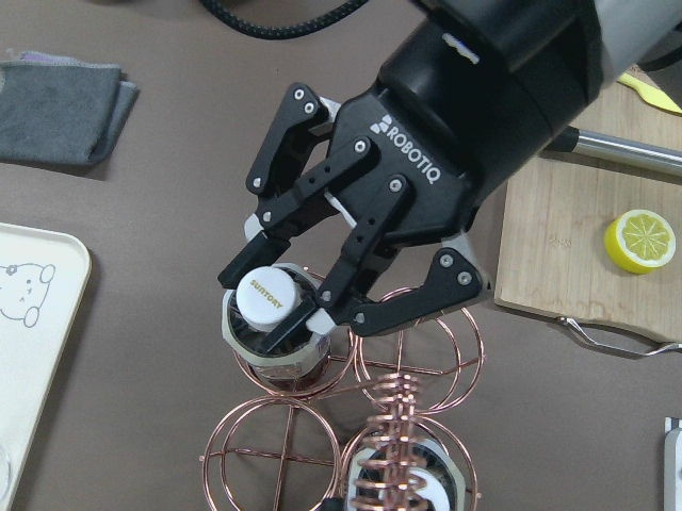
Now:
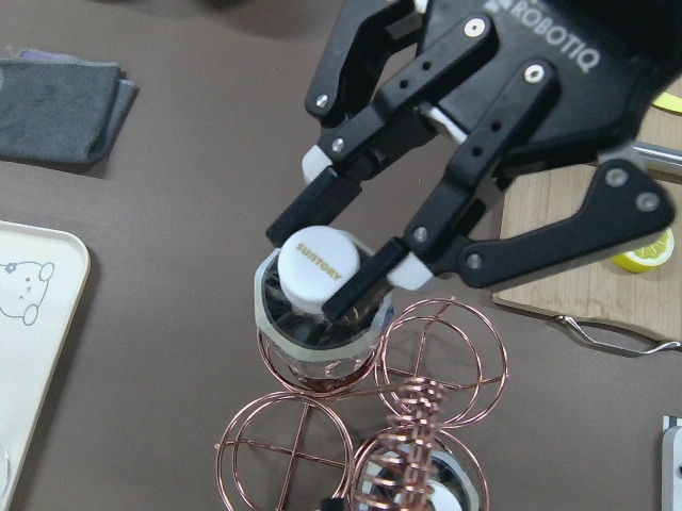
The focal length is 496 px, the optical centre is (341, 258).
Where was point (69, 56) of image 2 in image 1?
[70, 58]
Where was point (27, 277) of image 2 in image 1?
[27, 279]
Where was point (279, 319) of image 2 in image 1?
moved
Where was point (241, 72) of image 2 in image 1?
[242, 74]
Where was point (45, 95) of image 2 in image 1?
[46, 97]
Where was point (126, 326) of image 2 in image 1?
[127, 328]
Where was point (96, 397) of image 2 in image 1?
[97, 399]
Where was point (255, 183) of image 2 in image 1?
hidden
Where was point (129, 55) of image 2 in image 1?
[130, 57]
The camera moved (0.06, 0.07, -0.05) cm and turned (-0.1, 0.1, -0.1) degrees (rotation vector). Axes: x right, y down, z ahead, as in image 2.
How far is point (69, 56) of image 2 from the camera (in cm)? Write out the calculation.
In image 1: (70, 58)
Lens distortion: small
Without the rotation = (70, 58) rotated by (0.1, -0.1, 0.1) degrees = (69, 56)
Parallax in x = 69 - 69 = 0 px, too small to triangulate
Depth ≈ 52.5 cm
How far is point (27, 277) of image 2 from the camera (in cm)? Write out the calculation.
In image 1: (27, 279)
Lens distortion: small
Without the rotation = (27, 279) rotated by (0.1, -0.1, 0.1) degrees = (26, 278)
Parallax in x = 26 - 27 = -1 px, too small to triangulate
Depth ≈ 45.4 cm
